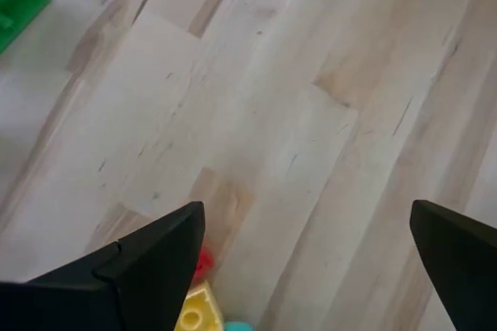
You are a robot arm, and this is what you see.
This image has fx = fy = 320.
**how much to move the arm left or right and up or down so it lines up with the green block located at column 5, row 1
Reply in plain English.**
Lining up the fingers on the green block located at column 5, row 1 means moving them 0.174m left and 0.079m up.

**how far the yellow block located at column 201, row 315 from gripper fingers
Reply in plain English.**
Measured from the fingertips, the yellow block located at column 201, row 315 is 0.139m away.

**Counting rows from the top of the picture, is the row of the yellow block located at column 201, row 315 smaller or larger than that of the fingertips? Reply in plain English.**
The row number is larger for the yellow block located at column 201, row 315.

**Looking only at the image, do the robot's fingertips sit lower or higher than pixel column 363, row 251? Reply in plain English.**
The robot's fingertips are higher in the image.

